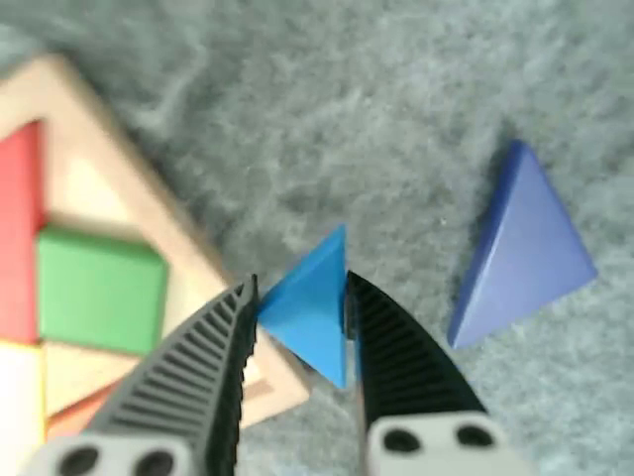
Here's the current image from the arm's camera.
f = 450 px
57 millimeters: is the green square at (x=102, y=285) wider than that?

no

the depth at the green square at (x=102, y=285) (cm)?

Close to 12.9 centimeters.

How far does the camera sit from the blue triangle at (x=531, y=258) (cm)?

Somewhere near 12.5 centimeters.

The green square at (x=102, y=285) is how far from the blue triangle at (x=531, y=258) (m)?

That's roughly 0.121 meters.

